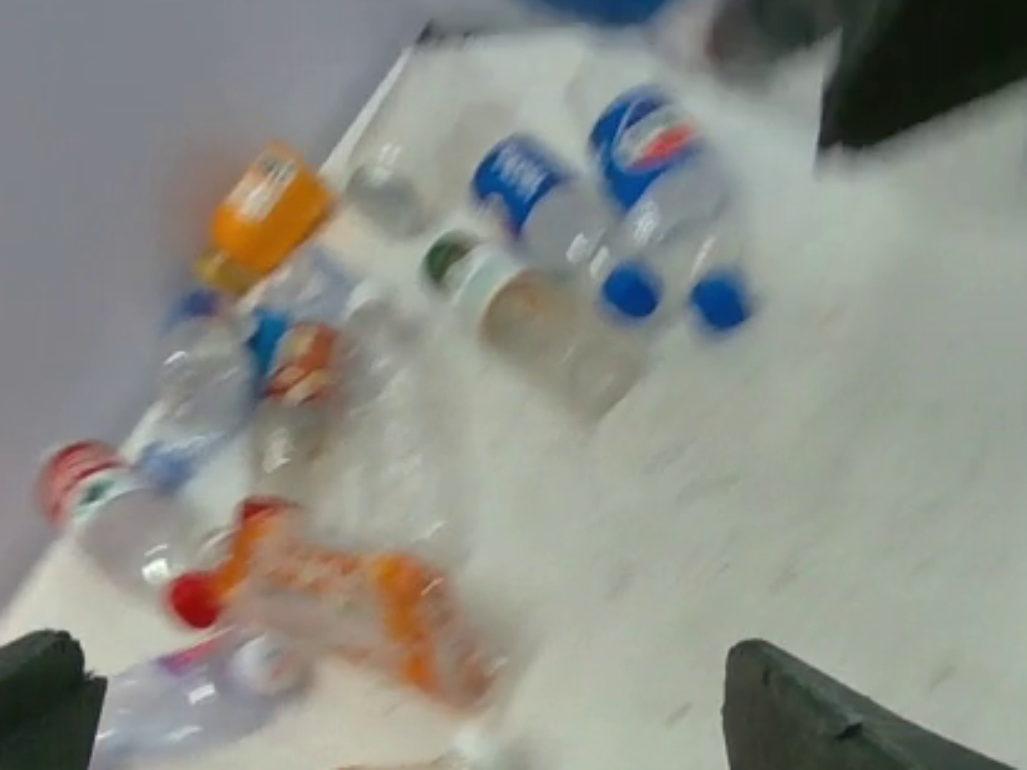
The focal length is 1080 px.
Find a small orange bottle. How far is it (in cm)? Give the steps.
Location: (277, 203)
Edges: (200, 280), (309, 171)
Size in pixels = √((309 − 200)² + (280 − 171)²) = 154 px
True size ≈ 11.9 cm
Depth = focal length × true size ÷ size in pixels = 1080 × 11.9 ÷ 154 = 83.5 cm
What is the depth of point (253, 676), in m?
0.57
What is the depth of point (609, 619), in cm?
52.3
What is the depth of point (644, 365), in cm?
60.0
